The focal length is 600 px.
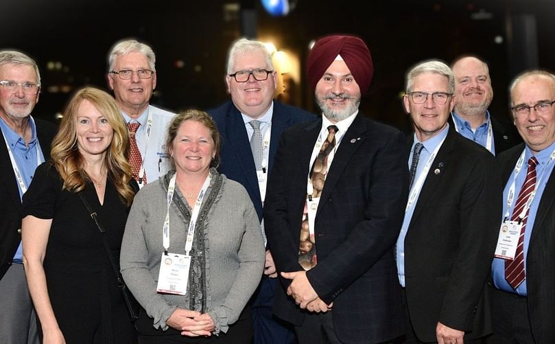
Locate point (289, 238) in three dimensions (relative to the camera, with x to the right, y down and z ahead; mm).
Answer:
(59, 336, 3006)

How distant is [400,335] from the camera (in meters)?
2.95

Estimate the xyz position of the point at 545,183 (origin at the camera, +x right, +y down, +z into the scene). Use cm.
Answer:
(144, 6, 320)

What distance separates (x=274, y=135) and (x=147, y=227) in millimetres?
1151

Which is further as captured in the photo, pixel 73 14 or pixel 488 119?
pixel 73 14

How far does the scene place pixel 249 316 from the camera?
313 cm

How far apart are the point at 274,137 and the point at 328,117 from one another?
2.49 feet

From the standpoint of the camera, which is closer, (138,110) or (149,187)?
(149,187)

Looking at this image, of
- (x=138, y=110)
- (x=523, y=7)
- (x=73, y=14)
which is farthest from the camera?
(x=73, y=14)

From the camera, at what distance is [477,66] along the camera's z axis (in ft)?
15.0

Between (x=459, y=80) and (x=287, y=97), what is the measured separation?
8777mm

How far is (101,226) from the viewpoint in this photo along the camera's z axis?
3.12 m

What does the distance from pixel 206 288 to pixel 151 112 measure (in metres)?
1.60

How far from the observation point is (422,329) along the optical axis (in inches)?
120

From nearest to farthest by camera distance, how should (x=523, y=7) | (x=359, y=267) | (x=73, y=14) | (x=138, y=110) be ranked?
(x=359, y=267)
(x=138, y=110)
(x=523, y=7)
(x=73, y=14)

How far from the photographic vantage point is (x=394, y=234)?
9.52 feet

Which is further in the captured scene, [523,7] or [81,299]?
[523,7]

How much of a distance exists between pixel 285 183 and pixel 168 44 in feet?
34.9

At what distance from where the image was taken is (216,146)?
10.6 feet

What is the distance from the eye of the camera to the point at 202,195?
10.0 ft

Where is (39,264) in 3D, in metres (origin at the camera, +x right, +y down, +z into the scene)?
(-1.21, 0.47, 3.04)

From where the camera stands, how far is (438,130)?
129 inches

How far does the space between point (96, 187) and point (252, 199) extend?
0.93m
